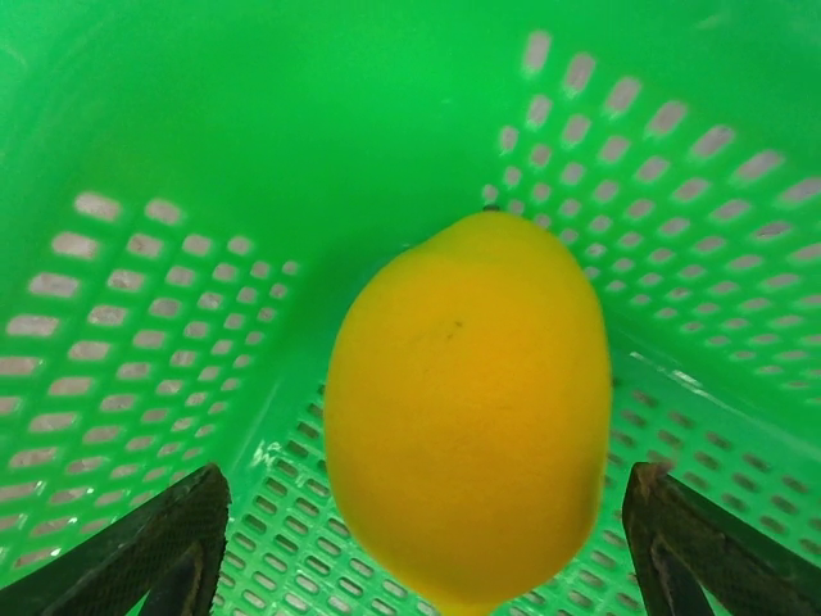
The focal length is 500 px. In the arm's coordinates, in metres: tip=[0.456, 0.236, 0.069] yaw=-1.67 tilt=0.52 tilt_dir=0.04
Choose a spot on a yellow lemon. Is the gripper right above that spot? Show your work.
Yellow lemon: at (462, 411)
Where the gripper would land: (426, 492)
Error right in the picture ≈ 0.008 m
Error up in the picture ≈ 0.015 m
Picture right, in the arm's axes = (cos(yaw), sin(yaw)) = (cos(-1.67), sin(-1.67)) = (-0.099, -0.995)
Picture up, in the arm's axes = (-sin(yaw), cos(yaw)) = (0.995, -0.099)
Move = error right × picture right + error up × picture up = 0.008 × (-0.099, -0.995) + 0.015 × (0.995, -0.099) = (0.014, -0.009) m
Goal = tip + move = (0.456, 0.236) + (0.014, -0.009) = (0.470, 0.227) m
Distance to move = √(0.014² + (-0.009)²) = 0.017 m
Lined up (within 0.02 m)? 0.017 < 0.02, so yes
